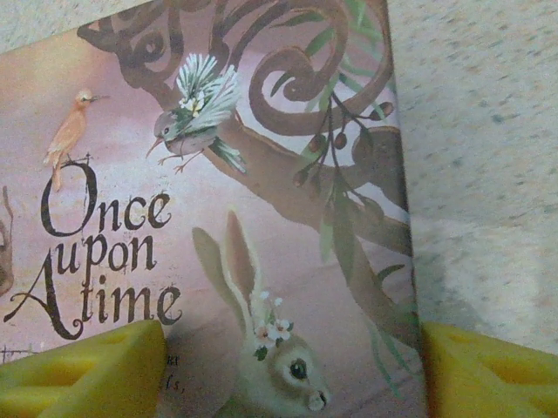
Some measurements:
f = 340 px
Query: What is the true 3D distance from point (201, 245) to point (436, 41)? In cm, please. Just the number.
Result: 15.5
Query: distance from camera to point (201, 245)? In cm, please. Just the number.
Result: 9.7
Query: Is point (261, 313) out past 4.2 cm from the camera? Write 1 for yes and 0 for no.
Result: 1
